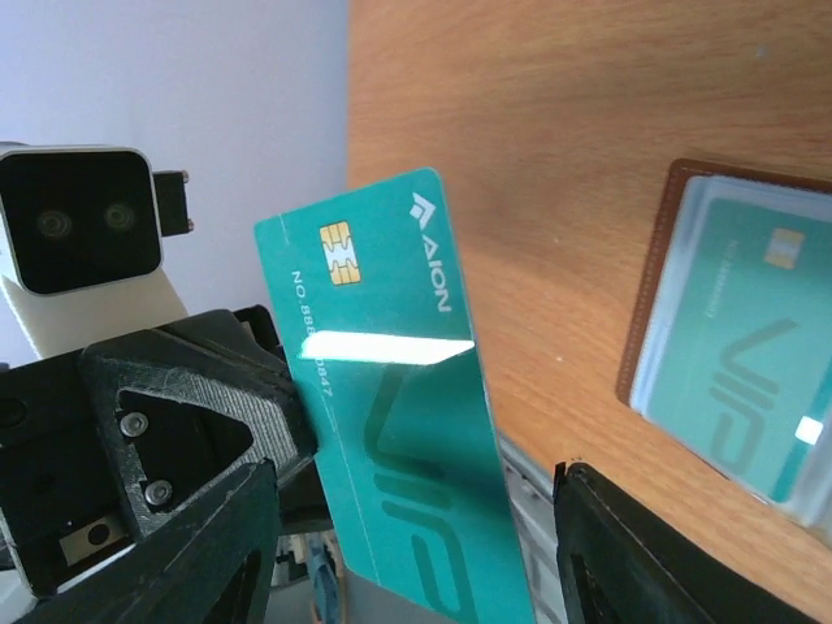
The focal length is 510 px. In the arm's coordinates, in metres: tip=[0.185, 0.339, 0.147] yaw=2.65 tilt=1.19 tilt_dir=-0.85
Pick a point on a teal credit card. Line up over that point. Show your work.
Teal credit card: at (362, 272)
Where the gripper would land: (427, 487)
Error right in the image ≈ -0.006 m
Error up in the image ≈ 0.040 m
Image right, in the arm's axes = (cos(yaw), sin(yaw)) = (cos(2.65), sin(2.65)) = (-0.882, 0.472)
Image up, in the arm's axes = (-sin(yaw), cos(yaw)) = (-0.472, -0.882)
Move = error right × image right + error up × image up = -0.006 × (-0.882, 0.472) + 0.040 × (-0.472, -0.882) = (-0.014, -0.038) m
Target = tip + move = (0.185, 0.339) + (-0.014, -0.038) = (0.171, 0.301) m
Distance to move = √((-0.014)² + (-0.038)²) = 0.040 m
Lined up before moving (within 0.02 m)? 0.040 ≥ 0.02, so no
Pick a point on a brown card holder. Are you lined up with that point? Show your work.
Brown card holder: at (685, 168)
Where the gripper would land: (427, 487)
Error right in the image ≈ -0.055 m (measured in the arm's xy plane; from this camera angle, the point appears right of the landing spot)
Error up in the image ≈ 0.074 m
Image right, in the arm's axes = (cos(yaw), sin(yaw)) = (cos(2.65), sin(2.65)) = (-0.882, 0.472)
Image up, in the arm's axes = (-sin(yaw), cos(yaw)) = (-0.472, -0.882)
Move = error right × image right + error up × image up = -0.055 × (-0.882, 0.472) + 0.074 × (-0.472, -0.882) = (0.014, -0.091) m
Target = tip + move = (0.185, 0.339) + (0.014, -0.091) = (0.199, 0.248) m
Distance to move = √(0.014² + (-0.091)²) = 0.092 m
Lined up (within 0.02 m)? 0.092 ≥ 0.02, so no
